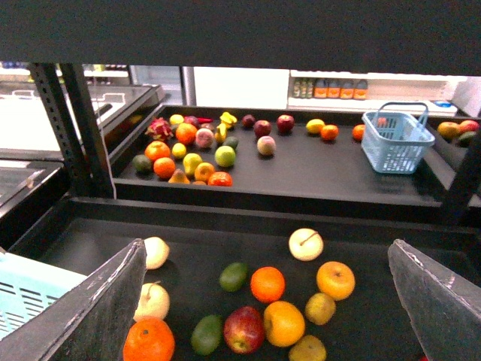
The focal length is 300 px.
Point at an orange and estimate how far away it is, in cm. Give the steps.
Location: (267, 282)
Edges: (250, 284), (285, 284)
Size in the image = 285 - 250 = 35 px
Actual size ≈ 7.9 cm
Distance = focal length × actual size / size in the image = 300 × 7.9 / 35 = 67.7 cm
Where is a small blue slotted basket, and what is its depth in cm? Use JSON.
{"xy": [396, 141], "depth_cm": 113.0}
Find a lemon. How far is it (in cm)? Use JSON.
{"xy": [179, 150], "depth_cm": 127.8}
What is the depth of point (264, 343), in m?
0.617
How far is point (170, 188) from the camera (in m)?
0.993
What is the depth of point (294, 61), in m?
0.263
